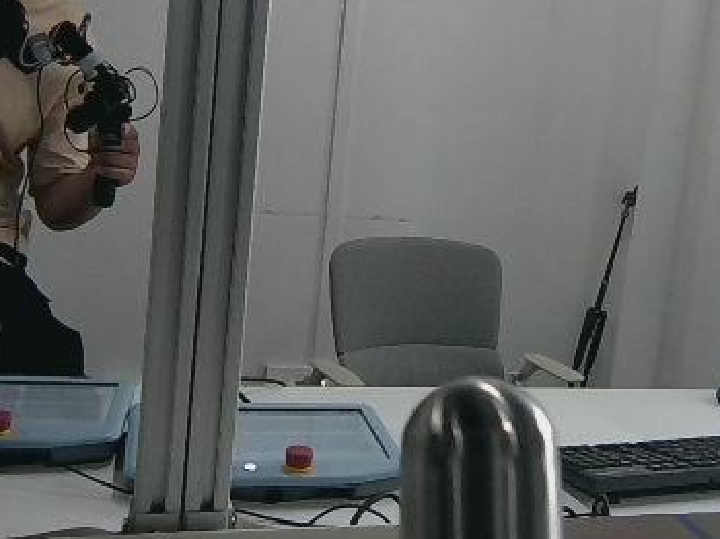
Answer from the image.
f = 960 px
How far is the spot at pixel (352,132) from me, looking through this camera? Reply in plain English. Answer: The z-distance from the camera to the spot at pixel (352,132) is 8.8 feet.
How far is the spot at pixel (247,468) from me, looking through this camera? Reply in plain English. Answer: The z-distance from the camera to the spot at pixel (247,468) is 3.3 feet.
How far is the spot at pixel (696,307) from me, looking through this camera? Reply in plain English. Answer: The z-distance from the camera to the spot at pixel (696,307) is 8.3 feet.
